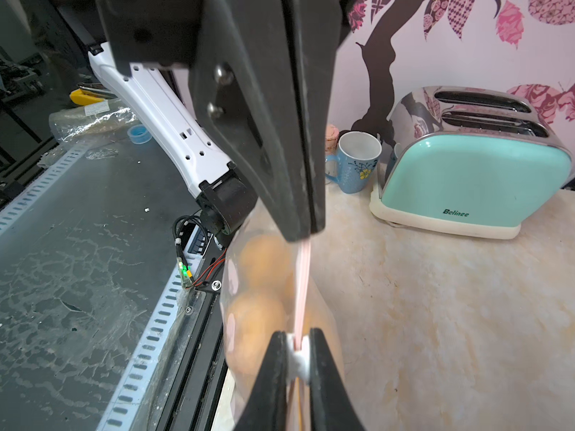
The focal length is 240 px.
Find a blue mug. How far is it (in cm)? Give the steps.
Location: (356, 157)
Endpoints: (337, 150), (373, 173)
Apparent span = √((373 - 337)² + (173 - 150)²) = 43 px
True span ≈ 8.1 cm
Distance = focal length × true span / apparent span = 240 × 8.1 / 43 = 45.2 cm
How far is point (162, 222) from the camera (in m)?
0.46
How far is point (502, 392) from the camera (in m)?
0.33
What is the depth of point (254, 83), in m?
0.07
